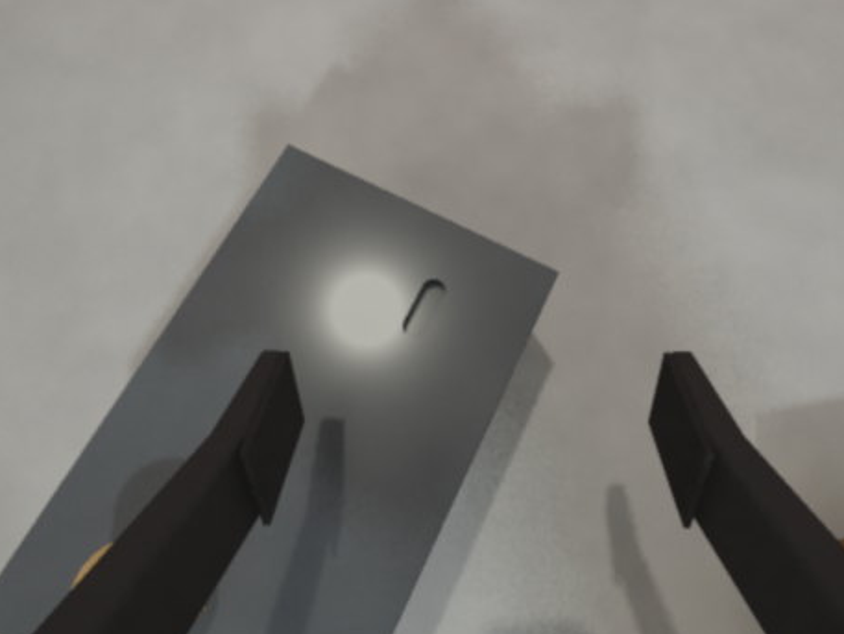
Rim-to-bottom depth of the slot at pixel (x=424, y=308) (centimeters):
0.4
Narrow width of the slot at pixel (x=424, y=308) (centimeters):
0.6
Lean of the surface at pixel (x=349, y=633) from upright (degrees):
90
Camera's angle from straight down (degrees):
13
